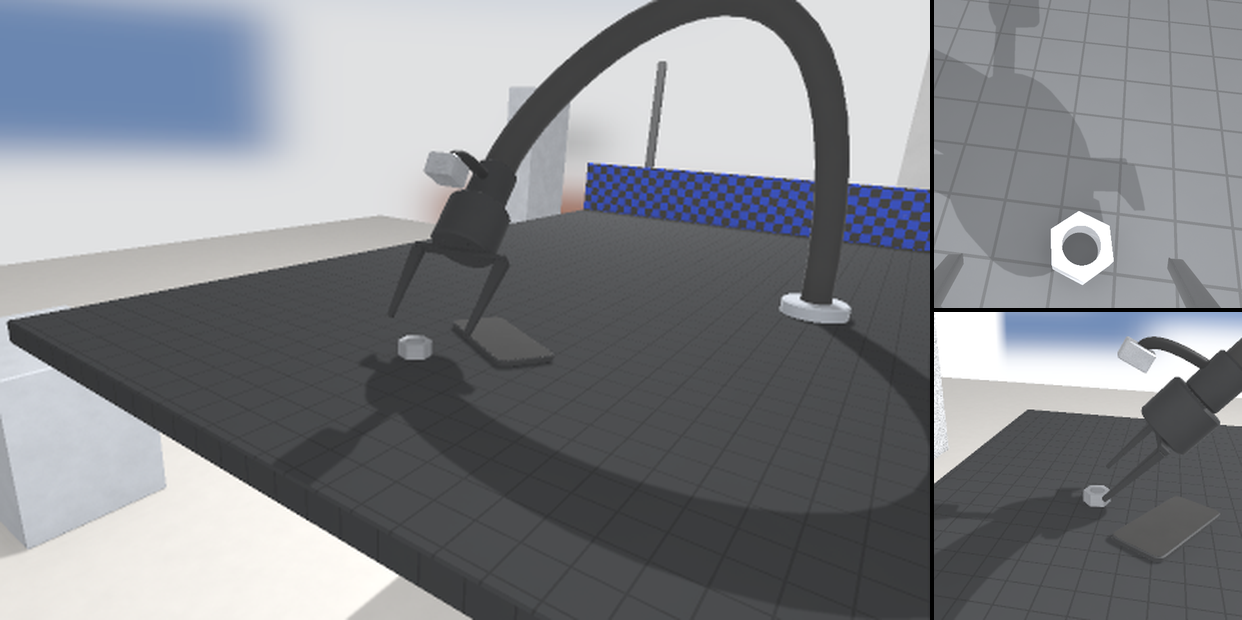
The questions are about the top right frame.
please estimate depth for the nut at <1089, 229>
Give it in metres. About 0.175 metres.
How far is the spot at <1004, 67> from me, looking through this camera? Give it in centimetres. It's 23.9 centimetres away.
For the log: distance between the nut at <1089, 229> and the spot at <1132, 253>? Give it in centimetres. I get 3.1 centimetres.
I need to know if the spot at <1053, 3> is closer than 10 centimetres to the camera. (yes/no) no
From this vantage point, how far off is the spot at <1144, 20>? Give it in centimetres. The spot at <1144, 20> sits about 27.3 centimetres away.
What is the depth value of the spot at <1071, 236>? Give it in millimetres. Approximately 185 millimetres.
